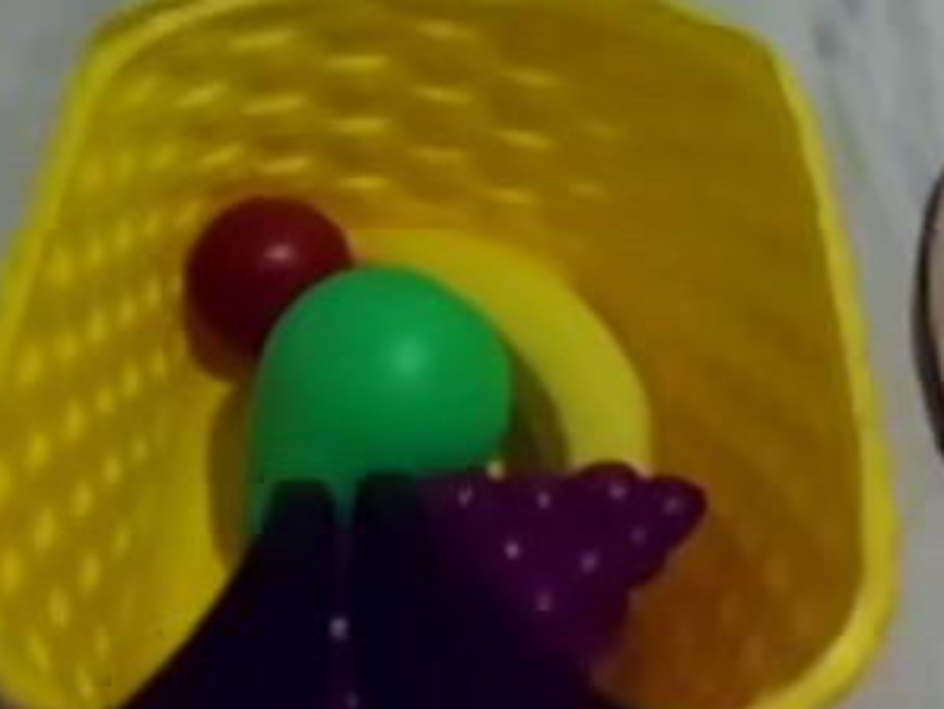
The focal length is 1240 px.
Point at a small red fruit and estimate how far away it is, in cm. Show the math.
Location: (265, 265)
Edges: (202, 320), (316, 210)
Size in the image = √((316 - 202)² + (320 - 210)²) = 158 px
Real size ≈ 4.7 cm
Distance from the camera = focal length · real size / size in the image = 1240 · 4.7 / 158 = 36.9 cm
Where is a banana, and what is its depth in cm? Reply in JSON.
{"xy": [583, 351], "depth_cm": 34.8}
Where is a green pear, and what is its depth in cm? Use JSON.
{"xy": [376, 383], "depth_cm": 30.3}
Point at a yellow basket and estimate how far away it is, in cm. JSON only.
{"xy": [713, 255], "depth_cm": 32.3}
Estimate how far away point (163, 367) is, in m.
0.35
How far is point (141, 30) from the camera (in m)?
0.34
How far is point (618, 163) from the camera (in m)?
0.36
